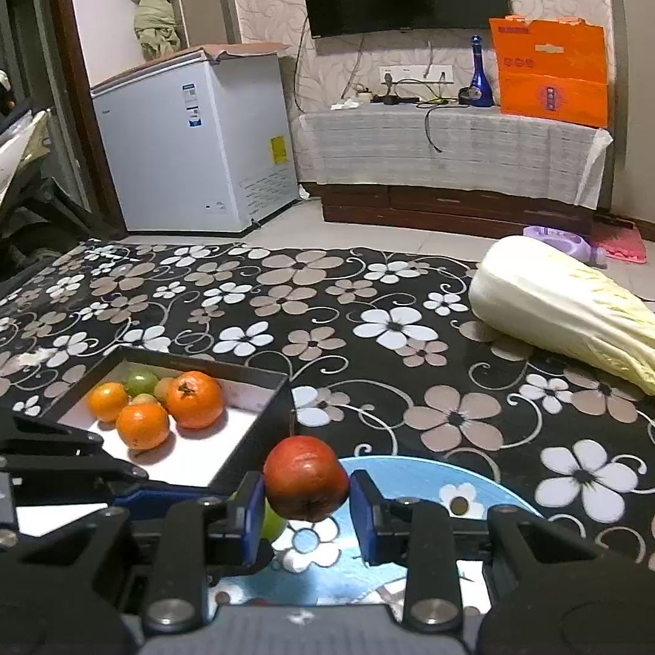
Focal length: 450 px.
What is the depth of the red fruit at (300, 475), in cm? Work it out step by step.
Actual span ≈ 2.9 cm
Edges: (281, 441), (324, 518)
Span in pixels = sqrt((324 - 281)^2 + (518 - 441)^2) = 88 px
Depth = focal length * actual span / span in pixels = 450 * 2.9 / 88 = 14.8 cm
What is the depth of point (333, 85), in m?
1.866
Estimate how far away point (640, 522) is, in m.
0.205
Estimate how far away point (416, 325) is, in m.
0.404
